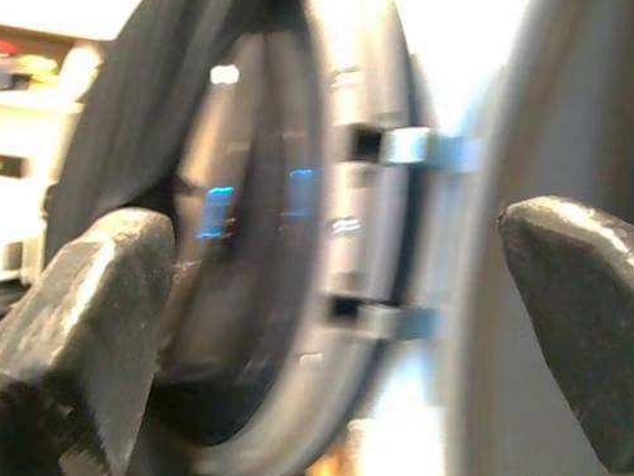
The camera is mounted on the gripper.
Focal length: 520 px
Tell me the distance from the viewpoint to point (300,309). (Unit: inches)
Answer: 11.2 inches.
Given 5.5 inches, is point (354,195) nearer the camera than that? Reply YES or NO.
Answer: NO.
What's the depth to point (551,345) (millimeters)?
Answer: 89 millimeters.
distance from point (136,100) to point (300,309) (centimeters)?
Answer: 15.5 centimeters.
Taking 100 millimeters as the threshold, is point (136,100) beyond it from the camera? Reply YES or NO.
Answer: YES.
